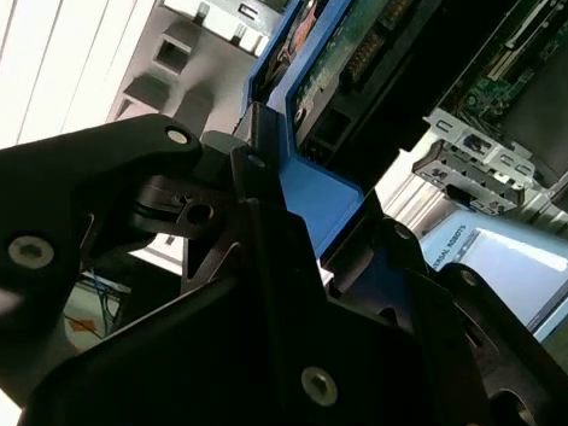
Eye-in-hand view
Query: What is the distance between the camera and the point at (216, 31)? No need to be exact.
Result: about 18 in
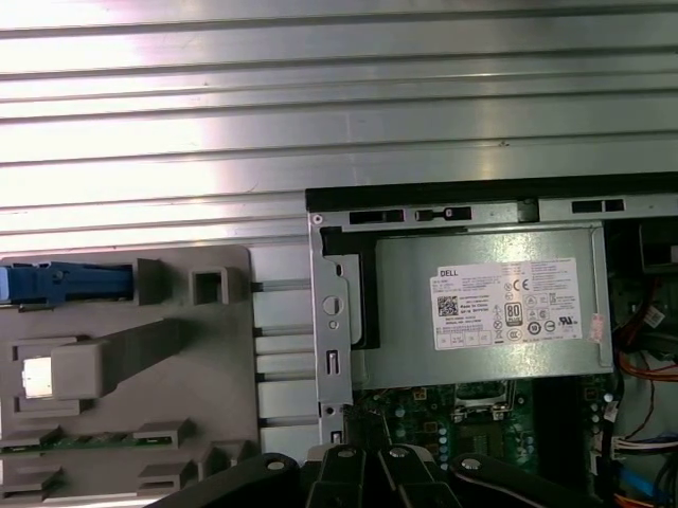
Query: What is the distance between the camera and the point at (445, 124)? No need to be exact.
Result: about 15 in
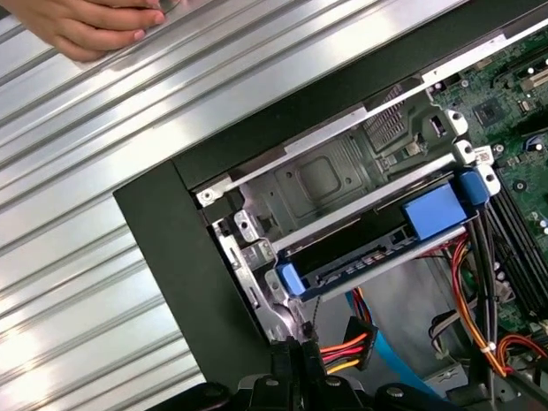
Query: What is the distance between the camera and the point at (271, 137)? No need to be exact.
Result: about 7 in
